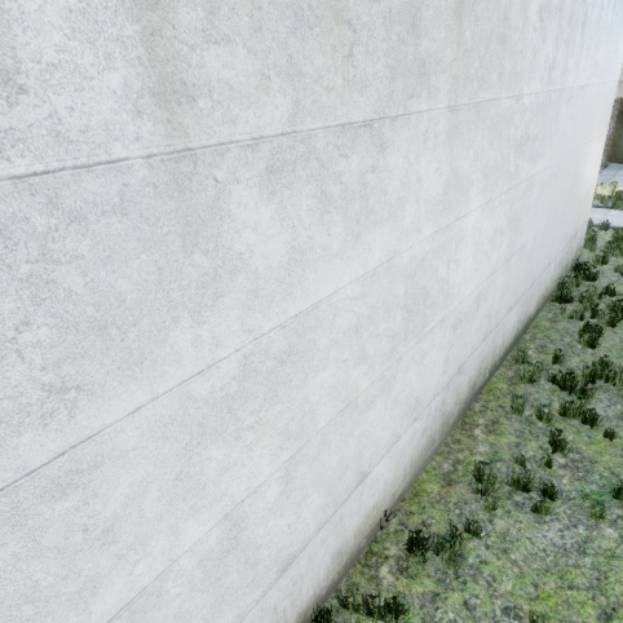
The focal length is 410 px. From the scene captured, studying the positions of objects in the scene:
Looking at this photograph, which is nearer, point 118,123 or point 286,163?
point 118,123

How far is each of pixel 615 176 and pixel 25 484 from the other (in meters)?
30.1

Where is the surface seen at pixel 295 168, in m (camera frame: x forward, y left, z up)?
(2.86, 0.12, 1.02)

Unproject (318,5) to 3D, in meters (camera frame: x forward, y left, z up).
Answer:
(2.60, -0.05, 2.03)

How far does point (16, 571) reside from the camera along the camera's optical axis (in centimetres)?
216

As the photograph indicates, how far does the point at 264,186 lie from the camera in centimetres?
268

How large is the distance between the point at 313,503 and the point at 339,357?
157cm

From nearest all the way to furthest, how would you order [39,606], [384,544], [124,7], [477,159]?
[124,7]
[39,606]
[477,159]
[384,544]

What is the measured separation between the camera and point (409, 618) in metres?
5.06

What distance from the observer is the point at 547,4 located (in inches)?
226

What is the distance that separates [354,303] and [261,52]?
2262mm

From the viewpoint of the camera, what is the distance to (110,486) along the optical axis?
244 cm

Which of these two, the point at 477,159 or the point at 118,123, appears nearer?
the point at 118,123

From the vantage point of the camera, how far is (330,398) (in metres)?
4.06

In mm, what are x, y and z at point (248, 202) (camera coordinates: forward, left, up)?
(2623, 409, 712)

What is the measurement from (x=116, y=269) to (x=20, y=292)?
44cm

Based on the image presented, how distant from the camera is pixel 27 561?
7.18 feet

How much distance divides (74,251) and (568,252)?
13.1 meters

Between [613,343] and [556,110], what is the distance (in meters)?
5.34

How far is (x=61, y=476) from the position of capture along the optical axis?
2193 millimetres

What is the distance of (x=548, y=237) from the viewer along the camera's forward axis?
9.51 m

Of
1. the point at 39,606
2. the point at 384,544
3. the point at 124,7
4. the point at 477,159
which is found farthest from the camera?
the point at 384,544

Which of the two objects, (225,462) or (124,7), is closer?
(124,7)
